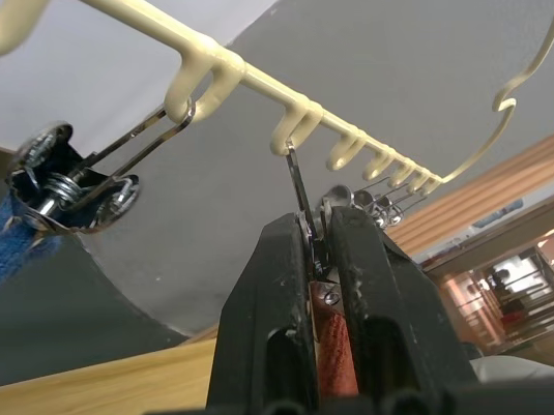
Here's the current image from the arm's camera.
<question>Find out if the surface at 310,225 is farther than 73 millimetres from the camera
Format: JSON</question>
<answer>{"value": true}</answer>
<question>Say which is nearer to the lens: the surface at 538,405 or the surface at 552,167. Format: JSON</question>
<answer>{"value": "surface at 538,405"}</answer>
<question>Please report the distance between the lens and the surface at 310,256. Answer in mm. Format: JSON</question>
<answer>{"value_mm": 98}</answer>
